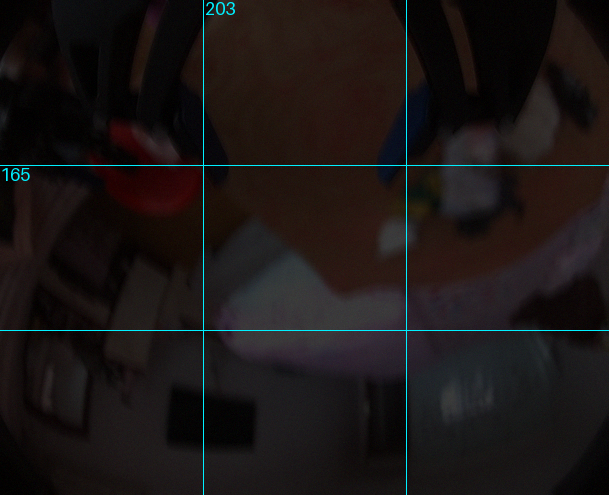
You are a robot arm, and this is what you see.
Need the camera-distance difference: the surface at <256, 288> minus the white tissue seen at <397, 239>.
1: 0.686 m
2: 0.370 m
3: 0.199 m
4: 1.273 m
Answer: 1
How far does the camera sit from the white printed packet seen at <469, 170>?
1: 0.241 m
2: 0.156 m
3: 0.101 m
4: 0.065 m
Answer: 2
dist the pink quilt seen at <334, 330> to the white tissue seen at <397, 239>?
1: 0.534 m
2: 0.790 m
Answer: 1
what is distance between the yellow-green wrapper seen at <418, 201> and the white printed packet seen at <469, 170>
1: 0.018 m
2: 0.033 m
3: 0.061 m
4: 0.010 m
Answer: 3
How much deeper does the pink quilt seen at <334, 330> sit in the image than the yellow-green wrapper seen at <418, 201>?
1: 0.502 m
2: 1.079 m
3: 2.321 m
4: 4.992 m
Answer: 1
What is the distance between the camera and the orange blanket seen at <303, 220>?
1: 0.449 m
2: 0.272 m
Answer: 2
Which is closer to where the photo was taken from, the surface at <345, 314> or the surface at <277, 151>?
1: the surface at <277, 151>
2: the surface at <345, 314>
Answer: 1
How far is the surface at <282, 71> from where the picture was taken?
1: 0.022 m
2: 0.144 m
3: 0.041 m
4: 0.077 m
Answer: 2
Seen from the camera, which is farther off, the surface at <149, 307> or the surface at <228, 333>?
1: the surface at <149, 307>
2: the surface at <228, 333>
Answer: 1
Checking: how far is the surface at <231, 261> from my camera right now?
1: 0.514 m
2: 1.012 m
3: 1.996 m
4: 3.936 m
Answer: 2
